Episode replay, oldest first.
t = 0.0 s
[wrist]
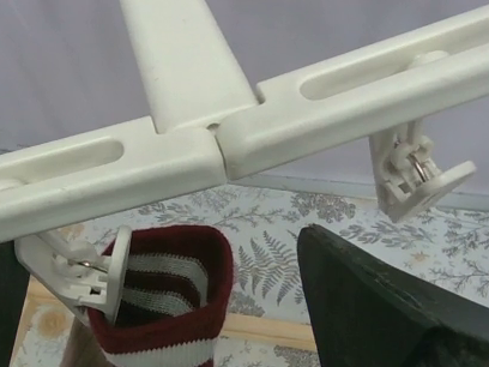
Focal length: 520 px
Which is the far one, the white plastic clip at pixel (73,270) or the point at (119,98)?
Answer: the point at (119,98)
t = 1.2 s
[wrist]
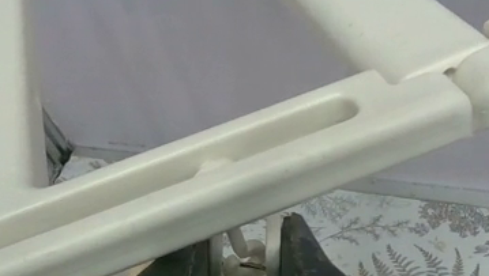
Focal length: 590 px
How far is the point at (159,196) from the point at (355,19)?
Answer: 65 mm
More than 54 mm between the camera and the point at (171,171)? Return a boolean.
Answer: true
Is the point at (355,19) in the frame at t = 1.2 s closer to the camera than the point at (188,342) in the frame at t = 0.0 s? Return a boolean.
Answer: true
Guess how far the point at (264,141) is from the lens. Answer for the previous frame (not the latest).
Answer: 107 mm
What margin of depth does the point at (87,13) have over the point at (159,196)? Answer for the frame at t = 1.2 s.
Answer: 560 mm
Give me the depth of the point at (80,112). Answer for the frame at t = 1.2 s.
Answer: 834 mm
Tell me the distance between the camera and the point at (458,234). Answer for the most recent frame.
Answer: 644 mm
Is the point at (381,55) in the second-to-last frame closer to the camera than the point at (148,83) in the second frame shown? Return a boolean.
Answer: true
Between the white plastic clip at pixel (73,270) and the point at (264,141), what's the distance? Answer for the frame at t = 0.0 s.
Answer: 64 mm
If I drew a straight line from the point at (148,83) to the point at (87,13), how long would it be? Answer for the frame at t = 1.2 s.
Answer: 114 mm
